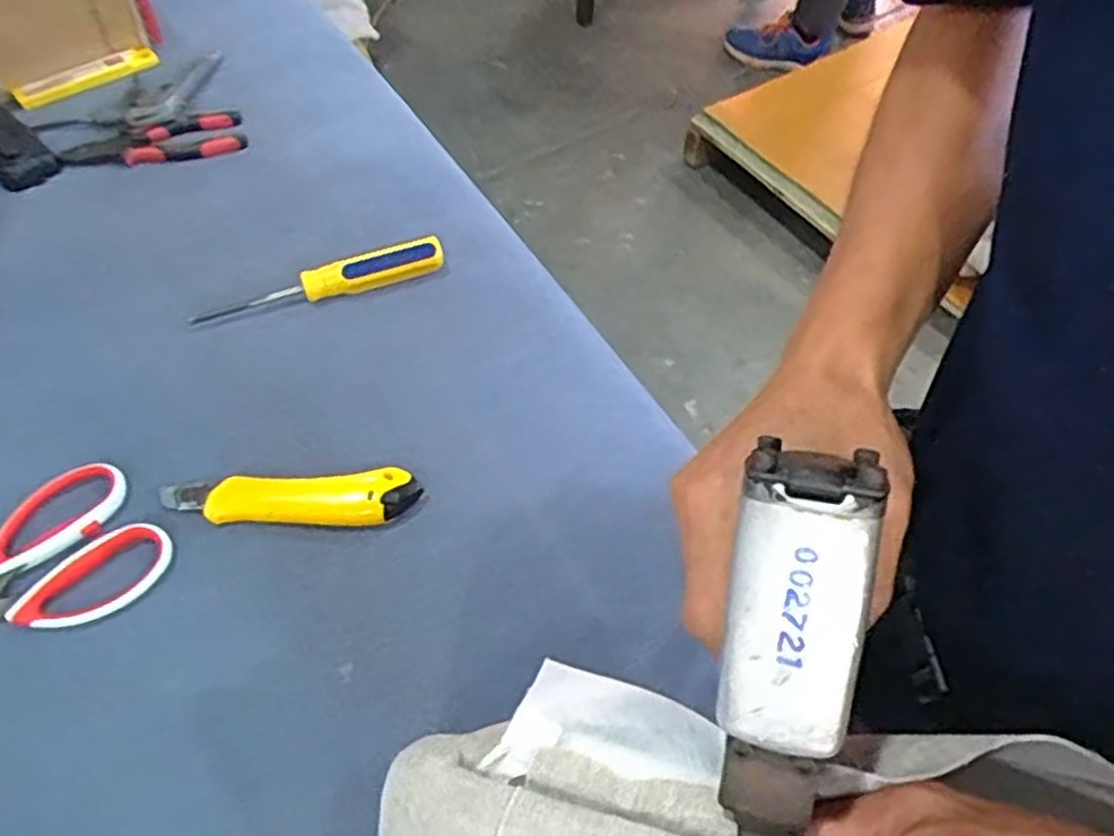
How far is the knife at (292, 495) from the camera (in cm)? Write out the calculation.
Opposite edges: (168, 508), (424, 491)
Physical span across the view ≈ 17.2 cm
Span in pixels = √((424 − 168)² + (508 − 491)²) = 257 px
Focal length ≈ 790 px
Distance from the camera = focal length × physical span ÷ span in pixels = 790 × 17.2 ÷ 257 = 52.9 cm
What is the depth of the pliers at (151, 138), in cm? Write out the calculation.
Opposite edges: (58, 161), (243, 135)
Physical span across the view ≈ 17.5 cm
Span in pixels = √((243 − 58)² + (161 − 135)²) = 187 px
Distance from the camera = focal length × physical span ÷ span in pixels = 790 × 17.5 ÷ 187 = 73.9 cm
